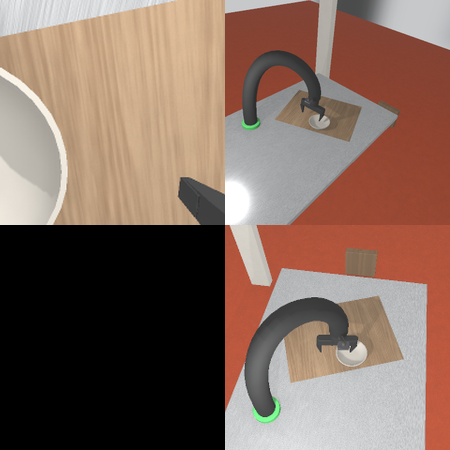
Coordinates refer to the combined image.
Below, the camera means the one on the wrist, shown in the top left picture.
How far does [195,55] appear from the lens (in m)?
0.19

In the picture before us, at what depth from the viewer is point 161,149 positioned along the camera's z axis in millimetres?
199

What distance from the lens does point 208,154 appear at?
0.682 ft

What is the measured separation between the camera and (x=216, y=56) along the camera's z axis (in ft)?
0.64

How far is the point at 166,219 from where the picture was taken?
0.21m

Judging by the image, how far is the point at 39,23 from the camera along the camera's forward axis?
0.16 metres

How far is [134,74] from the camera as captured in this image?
184 mm
